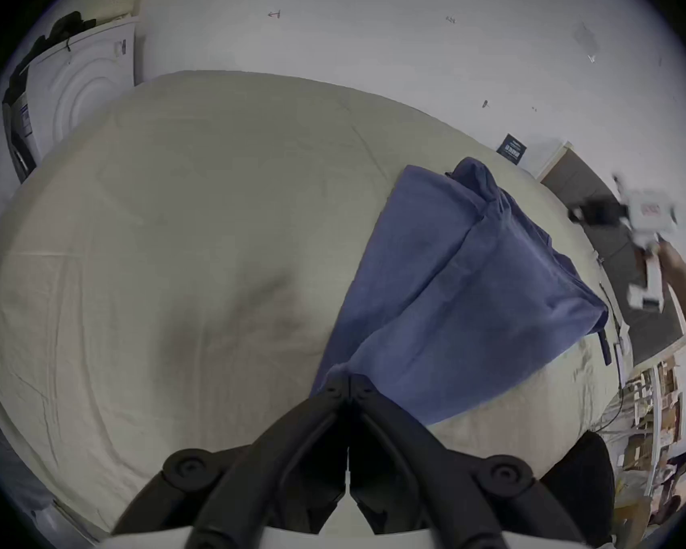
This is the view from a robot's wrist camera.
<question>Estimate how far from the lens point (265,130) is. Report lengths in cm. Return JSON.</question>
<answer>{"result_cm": 30.9}</answer>
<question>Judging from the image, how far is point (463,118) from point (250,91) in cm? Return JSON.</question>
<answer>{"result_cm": 92.3}</answer>
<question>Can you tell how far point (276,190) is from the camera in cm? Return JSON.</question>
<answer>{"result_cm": 23.8}</answer>
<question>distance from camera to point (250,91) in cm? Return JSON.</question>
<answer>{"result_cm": 42.3}</answer>
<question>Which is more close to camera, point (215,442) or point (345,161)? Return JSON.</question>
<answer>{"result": "point (215,442)"}</answer>
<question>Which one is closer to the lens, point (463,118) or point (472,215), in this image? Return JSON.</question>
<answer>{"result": "point (472,215)"}</answer>
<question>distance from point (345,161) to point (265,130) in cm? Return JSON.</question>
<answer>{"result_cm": 14.6}</answer>
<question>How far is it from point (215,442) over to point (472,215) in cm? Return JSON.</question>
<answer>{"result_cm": 40.4}</answer>
